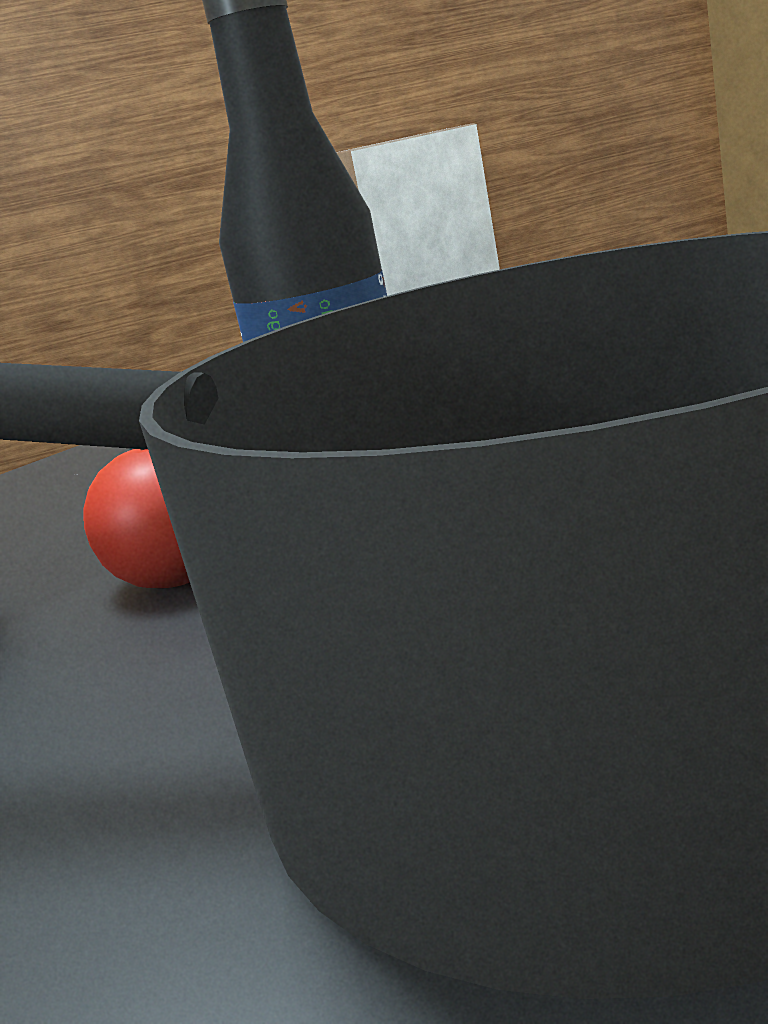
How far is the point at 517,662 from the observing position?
179 mm

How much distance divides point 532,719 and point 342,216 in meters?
0.254

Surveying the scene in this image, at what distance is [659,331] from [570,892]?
0.202m

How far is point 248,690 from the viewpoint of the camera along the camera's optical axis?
22.7 cm

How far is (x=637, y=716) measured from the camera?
0.180 m

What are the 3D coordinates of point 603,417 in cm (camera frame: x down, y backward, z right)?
(-3.2, -35.8, 7.5)

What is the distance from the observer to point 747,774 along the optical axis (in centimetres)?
18.4

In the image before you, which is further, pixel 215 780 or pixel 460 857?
pixel 215 780

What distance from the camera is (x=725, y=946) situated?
19.8 centimetres

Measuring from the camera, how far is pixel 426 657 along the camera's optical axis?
0.185 metres

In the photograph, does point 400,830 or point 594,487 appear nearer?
point 594,487

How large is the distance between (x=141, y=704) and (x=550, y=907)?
0.199 metres

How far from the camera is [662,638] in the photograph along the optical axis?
0.174 m

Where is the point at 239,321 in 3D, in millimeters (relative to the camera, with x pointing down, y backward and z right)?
(-74, -412, -56)

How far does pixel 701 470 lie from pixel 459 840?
85mm

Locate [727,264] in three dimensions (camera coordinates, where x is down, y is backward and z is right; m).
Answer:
(-0.075, -0.321, 0.105)

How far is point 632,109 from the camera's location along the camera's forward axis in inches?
117.63

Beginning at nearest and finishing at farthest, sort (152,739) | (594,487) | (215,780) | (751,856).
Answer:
(594,487)
(751,856)
(215,780)
(152,739)

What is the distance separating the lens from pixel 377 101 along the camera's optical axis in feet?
9.100

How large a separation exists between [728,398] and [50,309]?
270.8 cm

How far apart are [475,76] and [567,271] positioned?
8.934 feet

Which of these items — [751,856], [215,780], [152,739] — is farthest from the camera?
[152,739]
